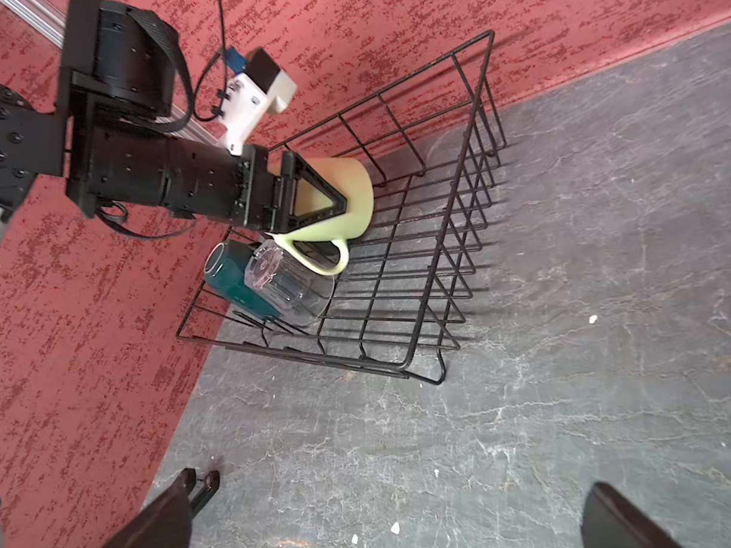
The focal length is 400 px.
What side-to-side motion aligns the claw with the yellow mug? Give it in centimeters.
4.3 cm to the left.
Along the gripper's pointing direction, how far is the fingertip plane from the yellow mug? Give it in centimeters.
Approximately 35.0 cm.
